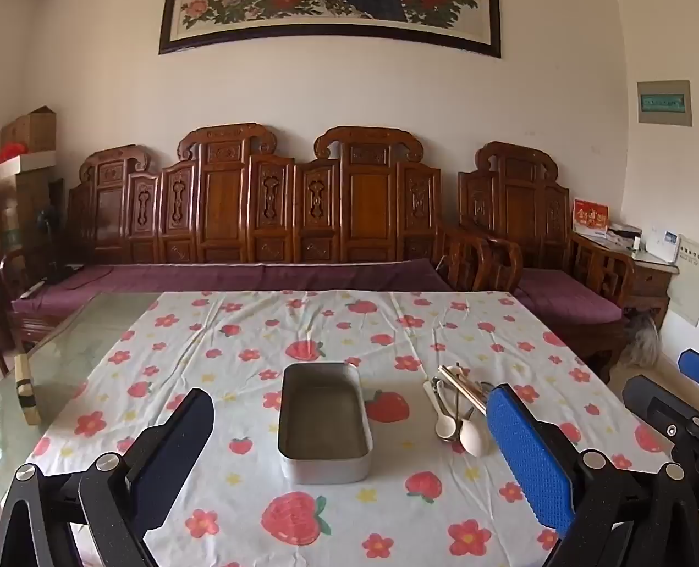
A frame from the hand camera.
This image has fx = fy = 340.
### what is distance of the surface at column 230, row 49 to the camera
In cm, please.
Somewhere near 134.0 cm.

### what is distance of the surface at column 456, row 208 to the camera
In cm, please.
Somewhere near 165.8 cm.

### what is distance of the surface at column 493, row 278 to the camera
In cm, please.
Somewhere near 123.8 cm.

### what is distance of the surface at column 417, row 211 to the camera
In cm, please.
Somewhere near 158.3 cm.

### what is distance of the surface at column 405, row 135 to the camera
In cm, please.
Somewhere near 151.0 cm.

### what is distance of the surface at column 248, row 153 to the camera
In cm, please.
Somewhere near 149.8 cm.

